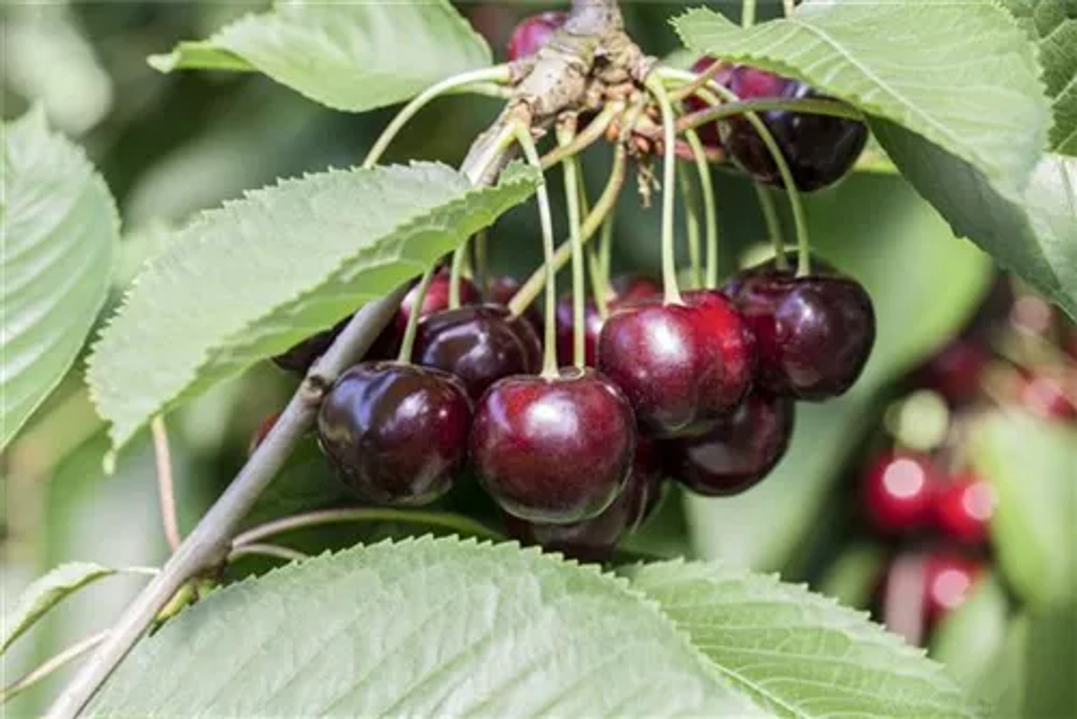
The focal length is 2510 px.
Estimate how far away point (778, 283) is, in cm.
41.3
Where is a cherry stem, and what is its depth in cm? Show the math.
Position in the image: (365, 517)
Opposite edges: (238, 534), (502, 537)
Apparent size = sqrt((502 - 238)^2 + (537 - 534)^2) = 264 px
Actual size: about 4.5 cm
Distance from the camera = focal length * actual size / apparent size = 2510 * 4.5 / 264 = 42.8 cm
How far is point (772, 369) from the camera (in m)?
0.408
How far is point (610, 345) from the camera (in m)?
0.386
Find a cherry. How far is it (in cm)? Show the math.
Position in the image: (606, 522)
Opposite edges: (524, 543), (660, 478)
Apparent size = sqrt((660 - 524)^2 + (543 - 478)^2) = 151 px
Actual size: about 2.4 cm
Distance from the camera = focal length * actual size / apparent size = 2510 * 2.4 / 151 = 39.9 cm
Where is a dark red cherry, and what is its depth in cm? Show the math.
Position in the image: (554, 444)
Opposite edges: (470, 455), (634, 438)
Apparent size = sqrt((634 - 470)^2 + (455 - 438)^2) = 165 px
Actual size: about 2.4 cm
Distance from the camera = focal length * actual size / apparent size = 2510 * 2.4 / 165 = 36.5 cm
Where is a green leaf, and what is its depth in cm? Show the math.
Position in the image: (278, 276)
Opposite edges: (89, 375), (524, 168)
Apparent size = sqrt((524 - 89)^2 + (375 - 168)^2) = 482 px
Actual size: about 6.3 cm
Distance from the camera = focal length * actual size / apparent size = 2510 * 6.3 / 482 = 32.8 cm
